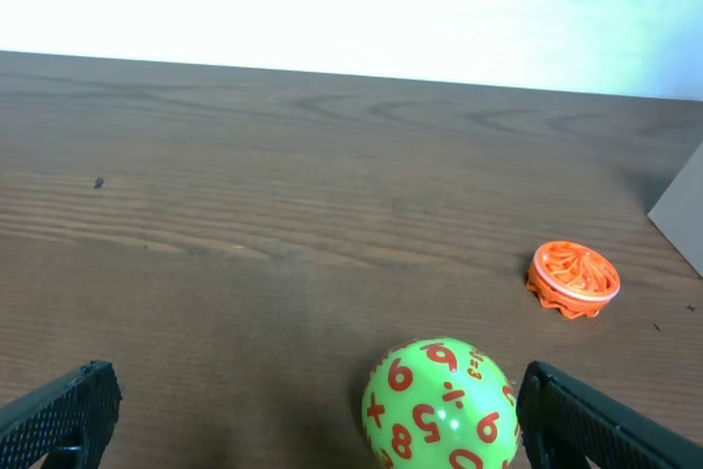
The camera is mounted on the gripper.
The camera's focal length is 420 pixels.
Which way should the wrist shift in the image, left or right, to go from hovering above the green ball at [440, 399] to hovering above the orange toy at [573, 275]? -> Right
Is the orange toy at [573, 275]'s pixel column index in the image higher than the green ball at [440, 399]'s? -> Yes
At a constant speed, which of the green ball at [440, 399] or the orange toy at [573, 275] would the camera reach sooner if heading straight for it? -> The green ball
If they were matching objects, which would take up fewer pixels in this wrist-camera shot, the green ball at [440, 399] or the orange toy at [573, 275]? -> The orange toy
